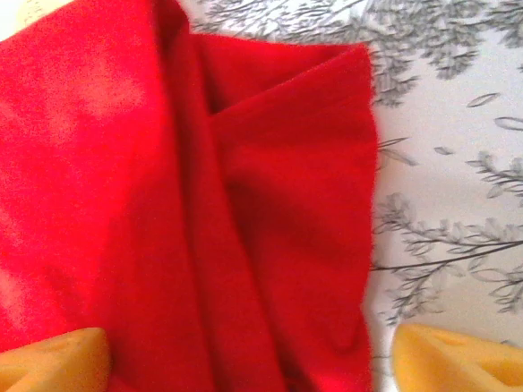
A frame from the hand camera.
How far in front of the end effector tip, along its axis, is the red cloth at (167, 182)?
1.2 inches.
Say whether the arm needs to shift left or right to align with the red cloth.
Left.
